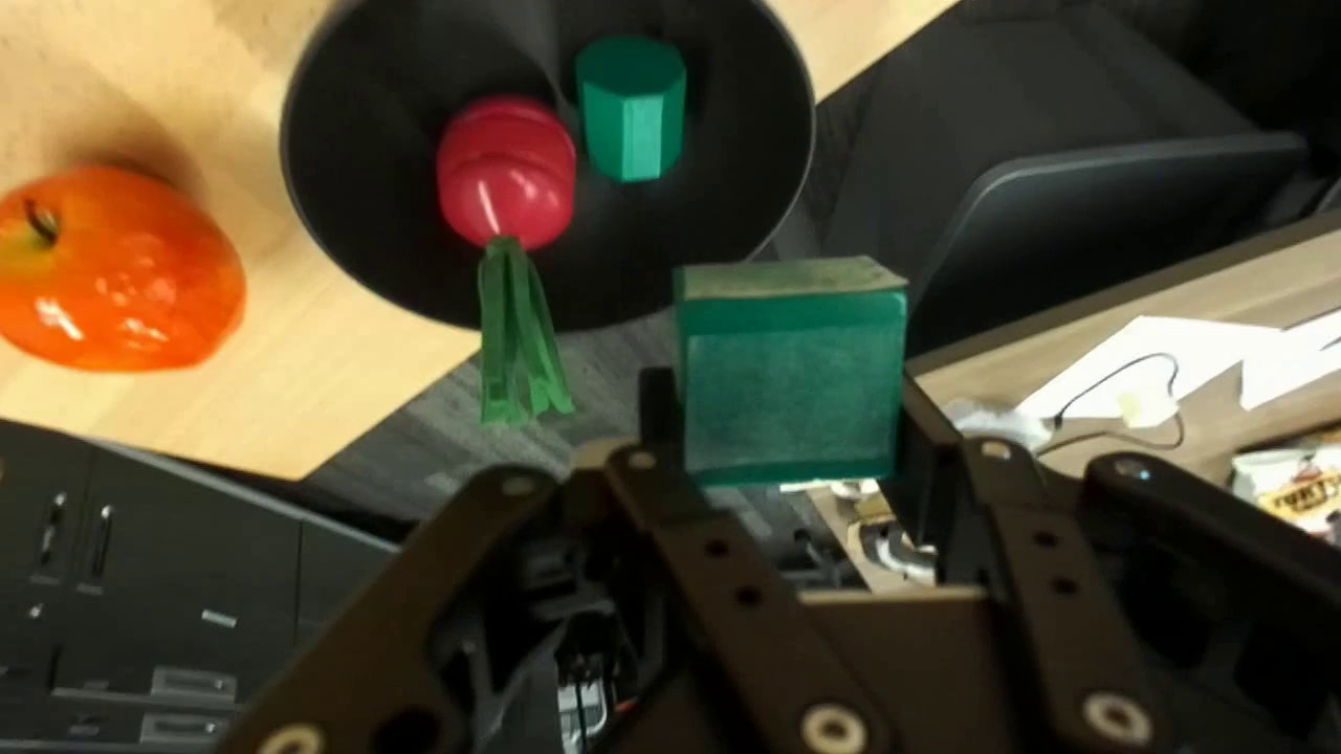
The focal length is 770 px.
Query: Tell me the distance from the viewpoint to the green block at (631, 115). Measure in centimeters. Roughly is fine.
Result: 28
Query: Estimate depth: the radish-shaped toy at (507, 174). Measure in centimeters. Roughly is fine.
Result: 27
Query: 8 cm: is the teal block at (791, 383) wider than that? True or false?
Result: false
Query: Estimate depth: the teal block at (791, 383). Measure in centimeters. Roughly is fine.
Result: 15
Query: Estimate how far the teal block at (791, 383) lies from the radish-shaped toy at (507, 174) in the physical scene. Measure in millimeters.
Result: 167
